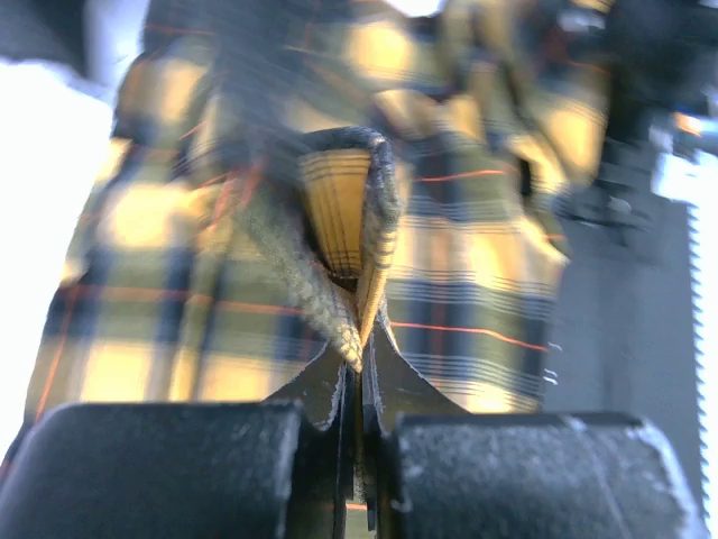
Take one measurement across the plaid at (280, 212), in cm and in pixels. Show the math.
Real size ≈ 38.3 cm
Opposite edges: (85, 212), (550, 212)
Apparent size = 550 − 85 = 465 px
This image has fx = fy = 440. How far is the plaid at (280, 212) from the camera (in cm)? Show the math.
Depth = focal length × real size ÷ apparent size = 440 × 38.3 ÷ 465 = 36.2 cm
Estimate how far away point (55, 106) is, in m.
0.44
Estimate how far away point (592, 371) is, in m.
0.33
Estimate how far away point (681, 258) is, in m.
0.34
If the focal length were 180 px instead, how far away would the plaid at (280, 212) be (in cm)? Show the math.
Depth = focal length × real size ÷ apparent size = 180 × 38.3 ÷ 465 = 14.8 cm
